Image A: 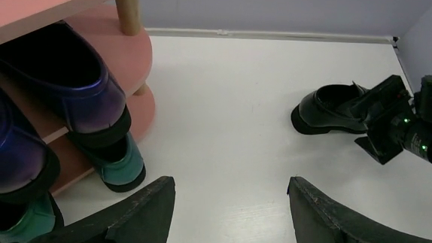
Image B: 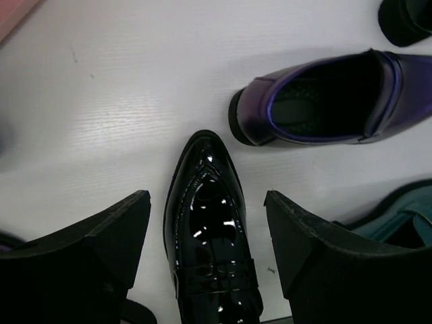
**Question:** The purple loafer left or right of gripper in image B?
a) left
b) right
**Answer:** b)

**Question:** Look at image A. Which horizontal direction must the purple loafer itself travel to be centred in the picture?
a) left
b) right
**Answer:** b)

